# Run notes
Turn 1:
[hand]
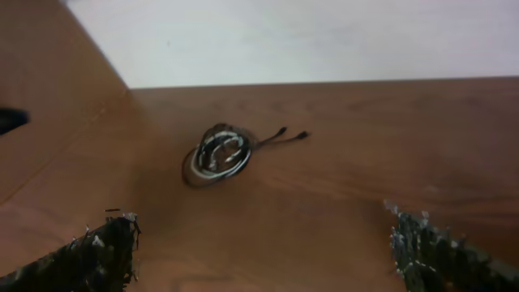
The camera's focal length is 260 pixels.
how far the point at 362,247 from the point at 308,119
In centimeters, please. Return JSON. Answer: {"result_cm": 32.0}
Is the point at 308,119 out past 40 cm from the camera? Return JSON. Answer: {"result": true}
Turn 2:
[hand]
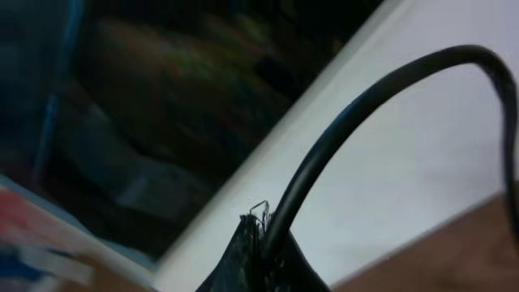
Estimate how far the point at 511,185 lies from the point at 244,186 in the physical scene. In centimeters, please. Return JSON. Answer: {"result_cm": 48.9}
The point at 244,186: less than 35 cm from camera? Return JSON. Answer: {"result": false}
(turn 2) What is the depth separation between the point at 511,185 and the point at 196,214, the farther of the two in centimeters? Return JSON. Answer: {"result_cm": 25.7}
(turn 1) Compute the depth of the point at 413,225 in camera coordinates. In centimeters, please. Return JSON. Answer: {"result_cm": 8.0}
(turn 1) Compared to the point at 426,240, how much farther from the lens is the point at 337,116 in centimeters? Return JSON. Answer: {"result_cm": 52.9}
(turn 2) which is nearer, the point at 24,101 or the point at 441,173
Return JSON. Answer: {"result": "point at 441,173"}
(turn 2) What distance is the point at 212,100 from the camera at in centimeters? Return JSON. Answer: {"result_cm": 54.8}
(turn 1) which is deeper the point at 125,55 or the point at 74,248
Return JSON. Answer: {"result": "point at 125,55"}
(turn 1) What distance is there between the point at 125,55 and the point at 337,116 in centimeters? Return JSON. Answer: {"result_cm": 79.6}
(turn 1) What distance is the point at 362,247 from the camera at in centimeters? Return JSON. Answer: {"result_cm": 39.3}
